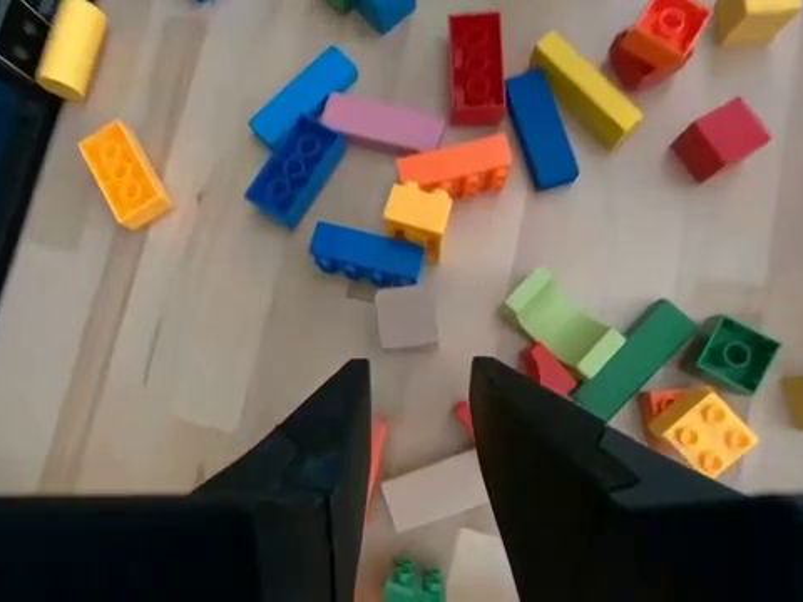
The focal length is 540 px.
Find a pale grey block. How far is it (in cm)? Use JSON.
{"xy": [405, 308], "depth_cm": 32.5}
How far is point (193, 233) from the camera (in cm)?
36.0
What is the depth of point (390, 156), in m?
0.35
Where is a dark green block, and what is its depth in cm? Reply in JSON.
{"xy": [731, 358], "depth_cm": 29.2}
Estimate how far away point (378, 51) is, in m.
0.36
